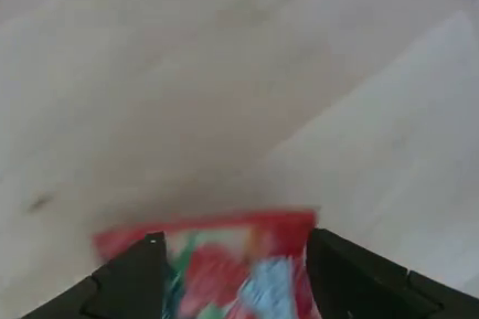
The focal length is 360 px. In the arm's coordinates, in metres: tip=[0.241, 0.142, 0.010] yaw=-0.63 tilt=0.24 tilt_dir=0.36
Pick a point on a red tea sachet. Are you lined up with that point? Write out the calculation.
Red tea sachet: pixel (230, 289)
Where the gripper would land: (221, 222)
Offset right in the picture ~ 0.003 m
Offset up in the picture ~ -0.024 m
Picture right, in the arm's axes = (cos(yaw), sin(yaw)) = (cos(-0.63), sin(-0.63)) = (0.808, -0.589)
Picture up, in the arm's axes = (-sin(yaw), cos(yaw)) = (0.589, 0.808)
Move = offset right * picture right + offset up * picture up = 0.003 * (0.808, -0.589) + (-0.024) * (0.589, 0.808) = (-0.012, -0.021) m
New position = tip + move = (0.241, 0.142) + (-0.012, -0.021) = (0.229, 0.121) m
Distance to move = sqrt((-0.012)**2 + (-0.021)**2) = 0.024 m
Lined up (within 0.02 m)? 0.024 >= 0.02, so no
